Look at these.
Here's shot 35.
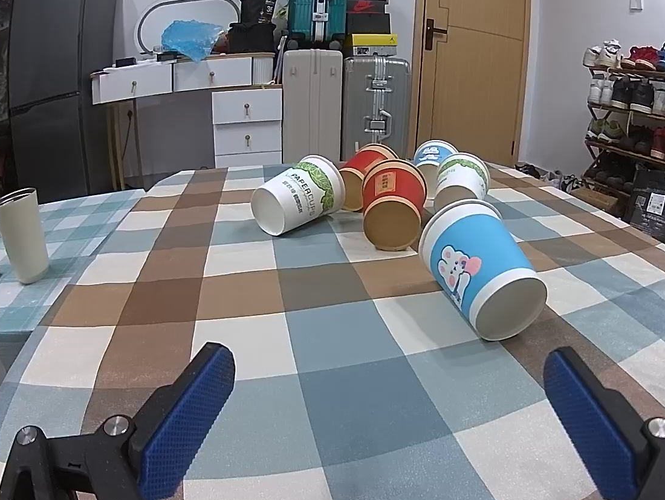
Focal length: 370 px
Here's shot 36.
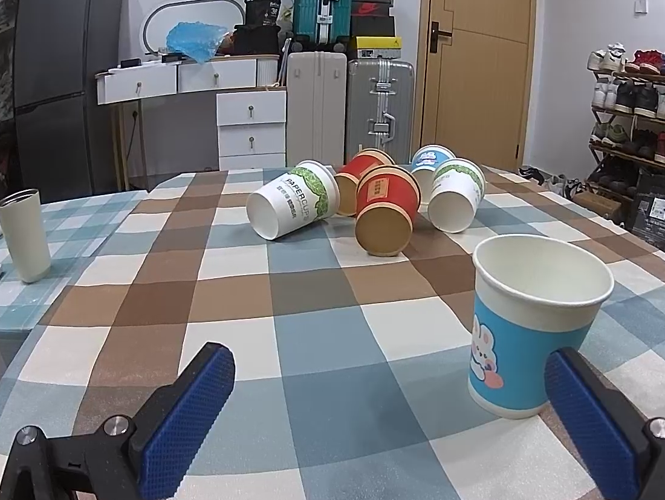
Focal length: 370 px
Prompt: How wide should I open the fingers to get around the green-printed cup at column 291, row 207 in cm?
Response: Approximately 6.0 centimeters.

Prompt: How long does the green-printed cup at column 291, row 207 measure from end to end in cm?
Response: Approximately 10.4 centimeters.

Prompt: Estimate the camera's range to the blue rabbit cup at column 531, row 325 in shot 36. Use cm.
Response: Approximately 14.9 centimeters.

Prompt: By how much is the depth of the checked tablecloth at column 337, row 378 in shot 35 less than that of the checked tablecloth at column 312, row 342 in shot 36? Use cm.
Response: 3.6 centimeters.

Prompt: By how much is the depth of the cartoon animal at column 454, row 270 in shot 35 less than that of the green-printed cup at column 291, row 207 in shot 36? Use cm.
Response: 12.4 centimeters.

